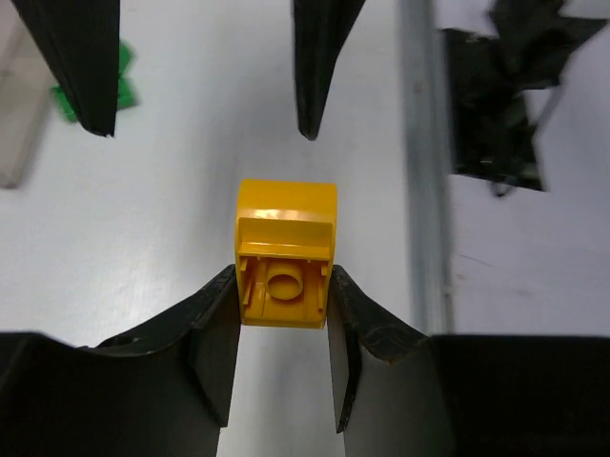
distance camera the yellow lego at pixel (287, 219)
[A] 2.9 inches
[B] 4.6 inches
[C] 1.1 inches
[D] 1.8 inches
[B] 4.6 inches
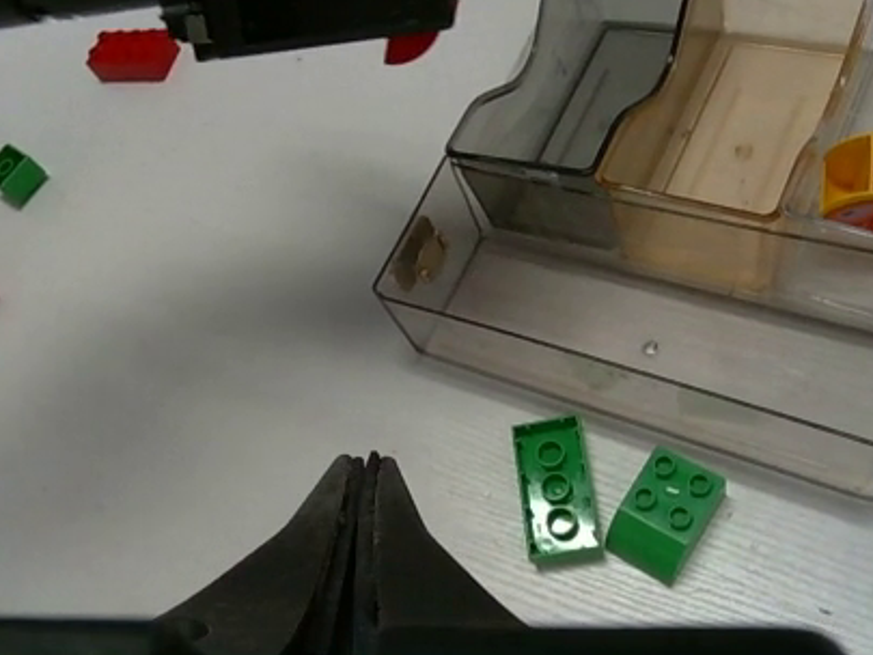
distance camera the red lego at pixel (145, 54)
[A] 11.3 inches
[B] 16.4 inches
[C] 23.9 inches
[C] 23.9 inches
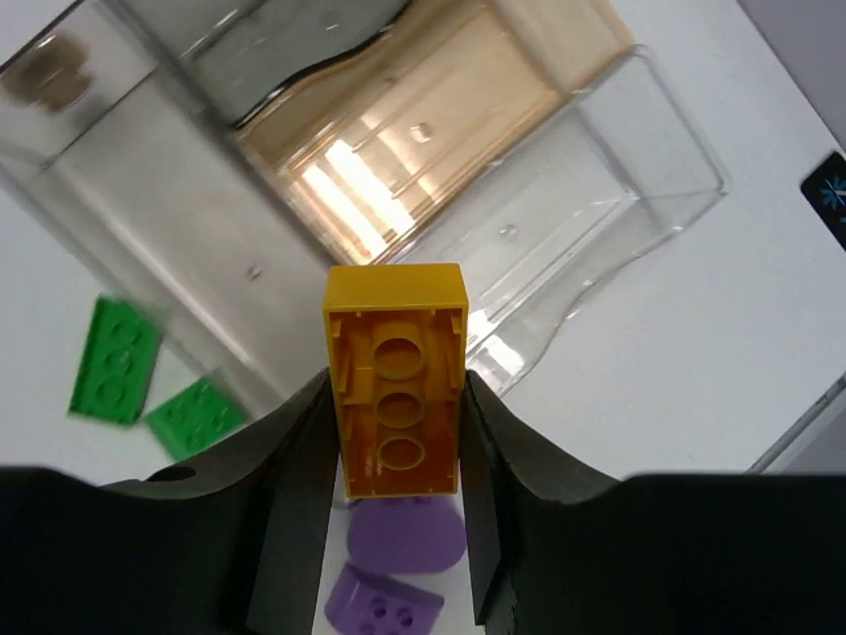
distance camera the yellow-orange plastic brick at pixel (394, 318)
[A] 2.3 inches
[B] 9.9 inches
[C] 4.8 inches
[C] 4.8 inches
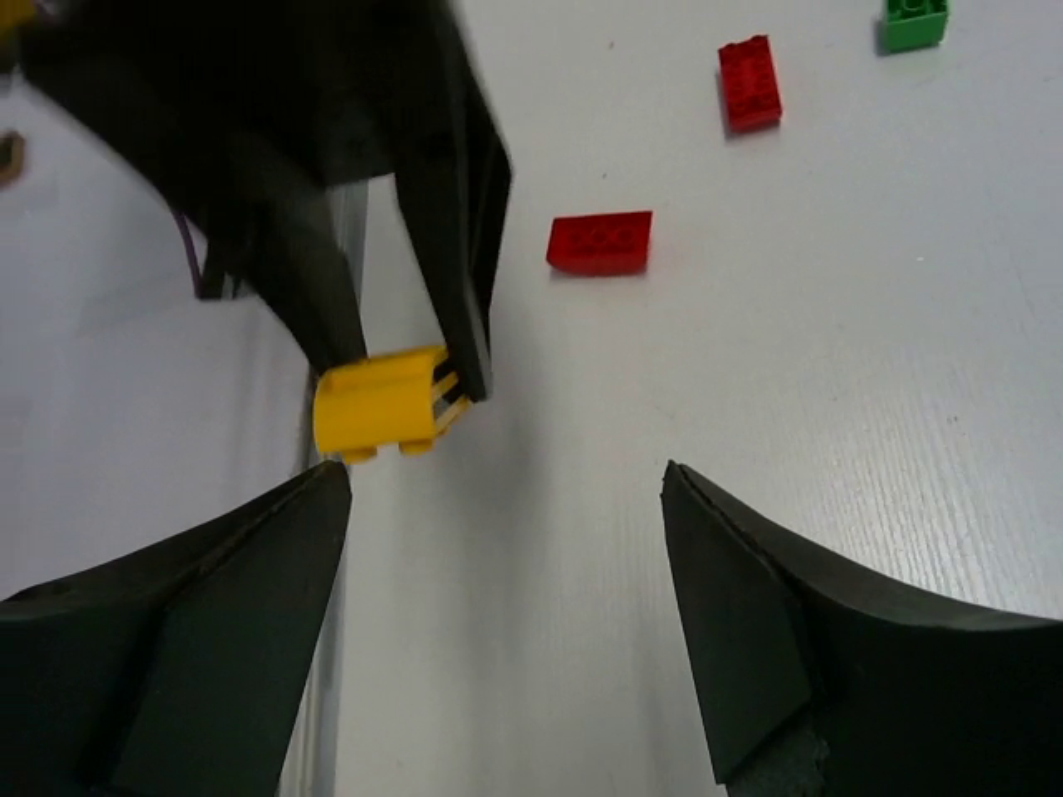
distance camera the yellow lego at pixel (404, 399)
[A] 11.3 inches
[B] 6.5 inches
[B] 6.5 inches
